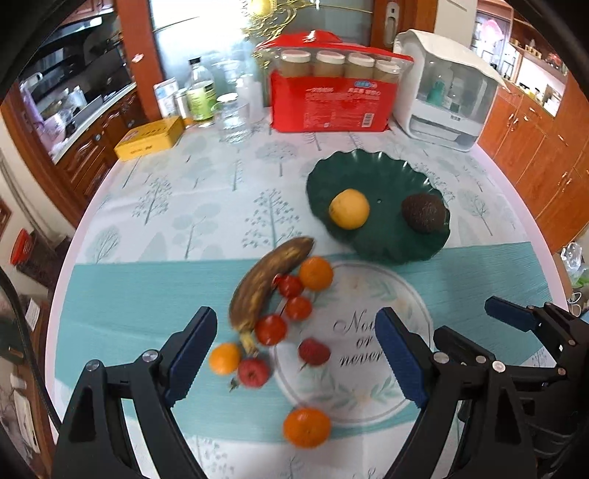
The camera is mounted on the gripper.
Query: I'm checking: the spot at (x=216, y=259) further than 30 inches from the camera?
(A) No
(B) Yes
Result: A
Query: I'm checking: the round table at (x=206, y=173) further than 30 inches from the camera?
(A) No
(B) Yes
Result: A
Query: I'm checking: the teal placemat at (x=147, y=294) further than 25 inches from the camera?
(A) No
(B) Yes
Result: A
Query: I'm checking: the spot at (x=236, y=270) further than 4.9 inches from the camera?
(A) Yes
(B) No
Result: A
